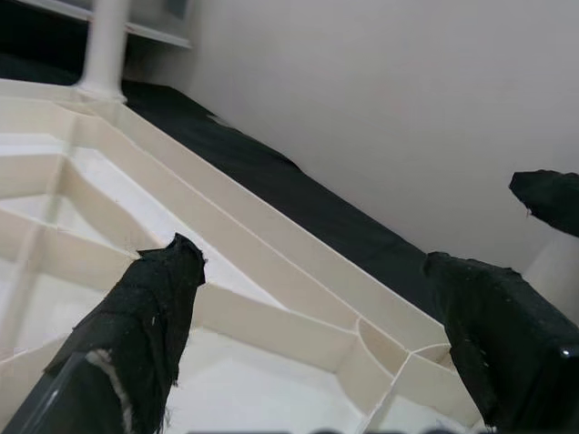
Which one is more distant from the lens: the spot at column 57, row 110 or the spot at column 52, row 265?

The spot at column 57, row 110

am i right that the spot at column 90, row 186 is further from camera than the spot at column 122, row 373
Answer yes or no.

Yes

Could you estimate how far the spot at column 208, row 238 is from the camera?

301 mm

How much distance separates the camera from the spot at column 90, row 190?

282 mm

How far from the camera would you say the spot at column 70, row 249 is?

210 mm

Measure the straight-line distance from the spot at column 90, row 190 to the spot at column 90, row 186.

3 mm

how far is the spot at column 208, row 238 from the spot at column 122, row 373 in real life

243 mm

